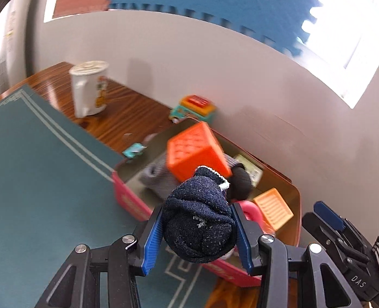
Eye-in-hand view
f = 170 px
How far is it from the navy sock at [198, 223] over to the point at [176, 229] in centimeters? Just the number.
1.4
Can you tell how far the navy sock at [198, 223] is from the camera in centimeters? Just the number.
9.5
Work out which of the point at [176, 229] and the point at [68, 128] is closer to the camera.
point at [176, 229]
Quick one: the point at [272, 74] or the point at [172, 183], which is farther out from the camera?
point at [272, 74]
